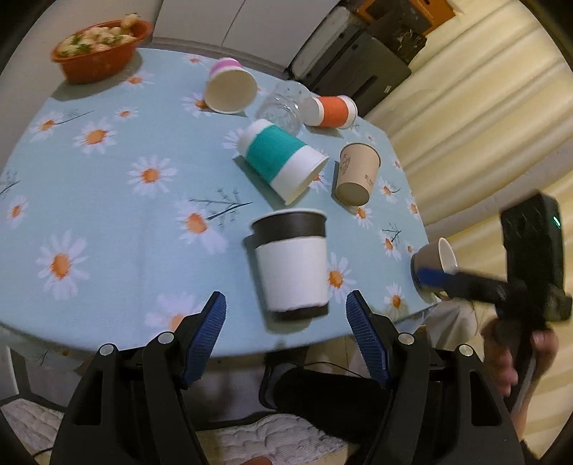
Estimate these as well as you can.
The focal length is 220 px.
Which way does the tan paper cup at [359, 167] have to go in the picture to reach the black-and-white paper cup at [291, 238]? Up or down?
down
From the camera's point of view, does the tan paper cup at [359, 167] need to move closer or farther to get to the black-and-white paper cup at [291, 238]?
closer
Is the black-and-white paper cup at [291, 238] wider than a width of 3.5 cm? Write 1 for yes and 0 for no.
1
